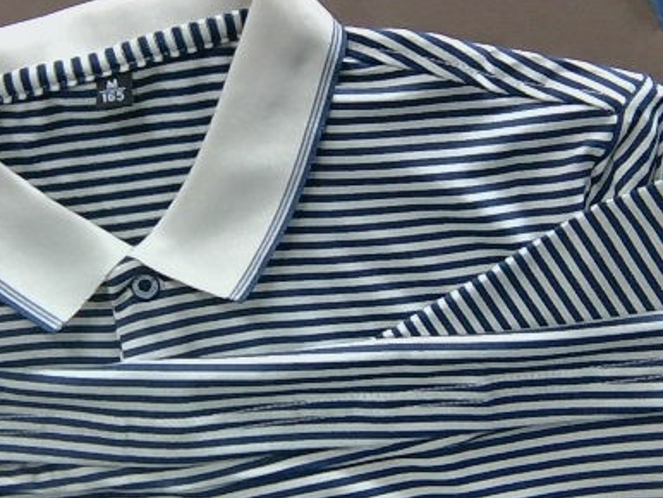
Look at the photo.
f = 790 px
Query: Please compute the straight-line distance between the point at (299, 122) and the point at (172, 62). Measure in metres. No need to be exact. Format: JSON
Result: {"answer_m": 0.05}
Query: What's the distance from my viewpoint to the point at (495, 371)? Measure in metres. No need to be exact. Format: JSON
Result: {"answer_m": 0.31}
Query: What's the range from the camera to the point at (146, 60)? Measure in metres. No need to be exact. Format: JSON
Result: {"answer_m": 0.30}
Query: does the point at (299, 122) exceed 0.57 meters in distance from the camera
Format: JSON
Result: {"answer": false}
